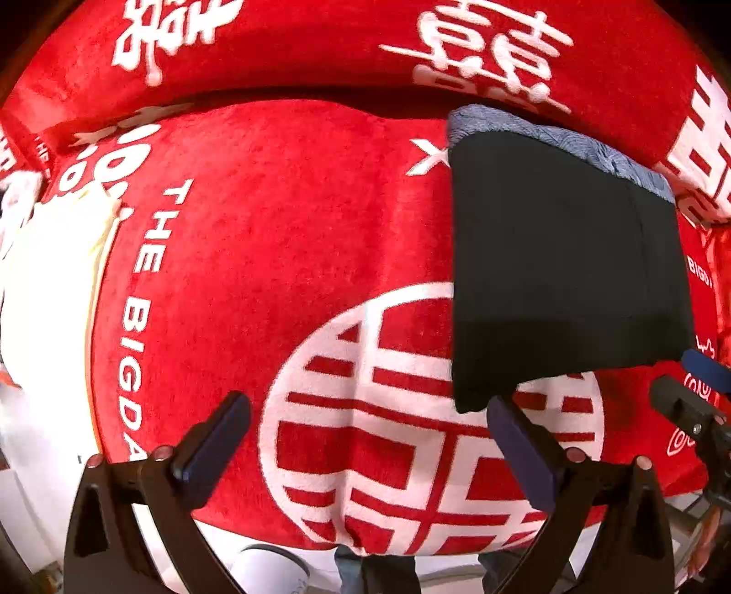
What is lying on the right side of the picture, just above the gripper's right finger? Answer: It is a folded piece of dark cloth with a patterned band along its top edge.
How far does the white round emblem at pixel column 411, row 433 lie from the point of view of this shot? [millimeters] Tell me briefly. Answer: Maybe 193 millimeters.
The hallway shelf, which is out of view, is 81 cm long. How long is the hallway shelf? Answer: The hallway shelf is 81 cm long.
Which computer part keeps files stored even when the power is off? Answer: The storage drive, such as an SSD
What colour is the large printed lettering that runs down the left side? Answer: White
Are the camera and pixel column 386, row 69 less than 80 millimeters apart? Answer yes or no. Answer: no
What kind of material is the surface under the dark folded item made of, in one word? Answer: Fabric
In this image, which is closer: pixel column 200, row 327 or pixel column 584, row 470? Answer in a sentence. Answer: It's pixel column 584, row 470.
